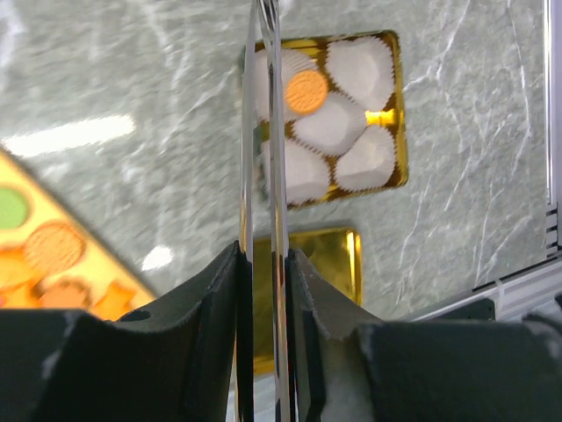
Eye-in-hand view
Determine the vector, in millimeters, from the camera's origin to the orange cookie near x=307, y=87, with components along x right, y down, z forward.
(30, -134, 367)
